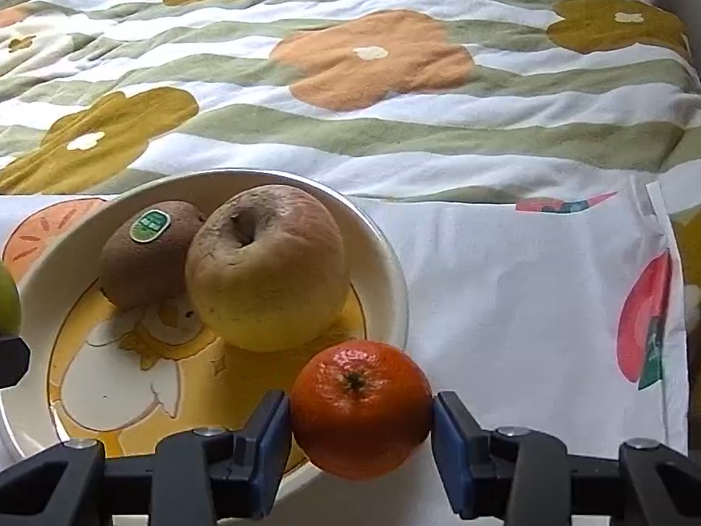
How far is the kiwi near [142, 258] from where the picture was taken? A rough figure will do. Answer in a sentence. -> The kiwi near [142, 258] appears at a camera distance of 28 cm.
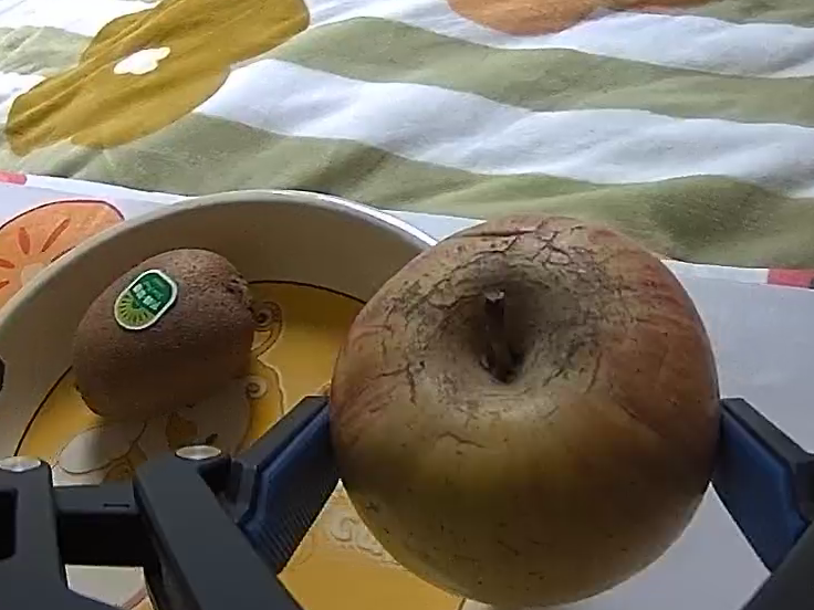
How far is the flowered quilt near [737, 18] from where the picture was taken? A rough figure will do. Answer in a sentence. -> The flowered quilt near [737, 18] appears at a camera distance of 66 cm.
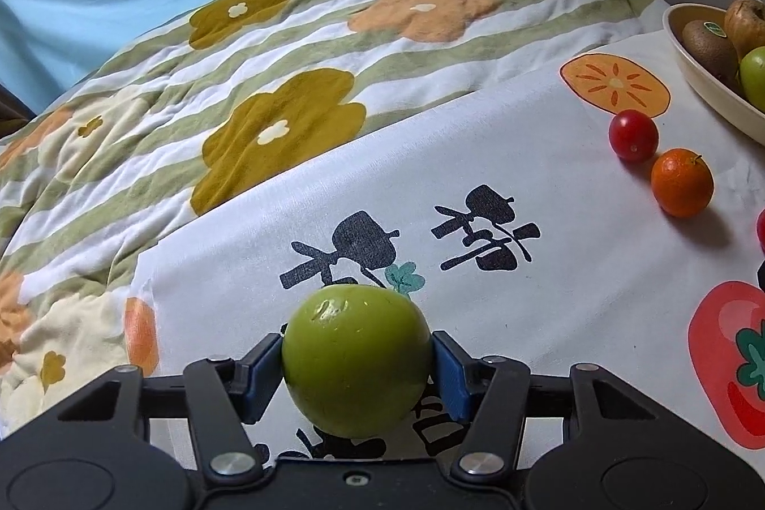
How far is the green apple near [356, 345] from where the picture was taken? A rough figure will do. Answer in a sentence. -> The green apple near [356, 345] appears at a camera distance of 12 cm.
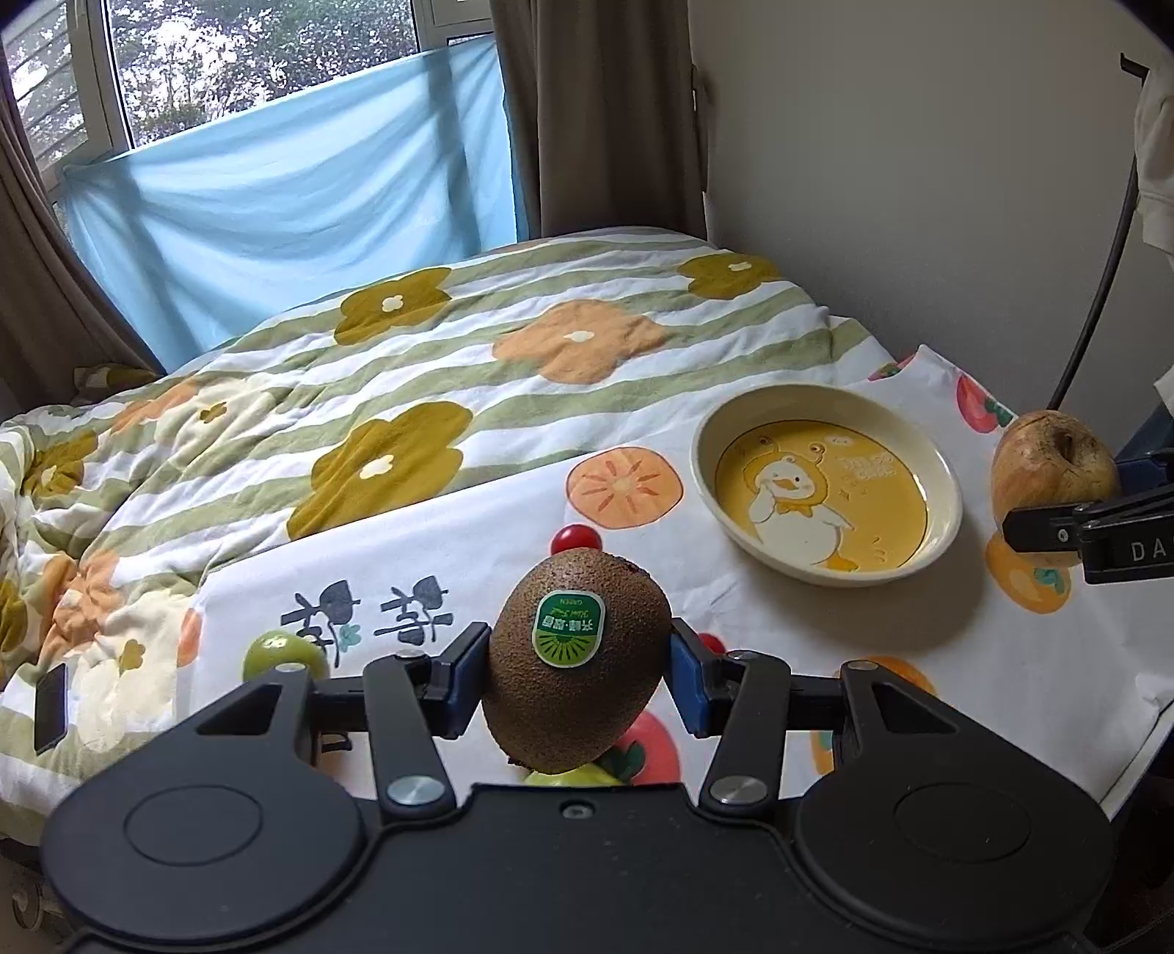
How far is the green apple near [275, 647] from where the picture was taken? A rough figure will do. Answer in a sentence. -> The green apple near [275, 647] appears at a camera distance of 27 cm.
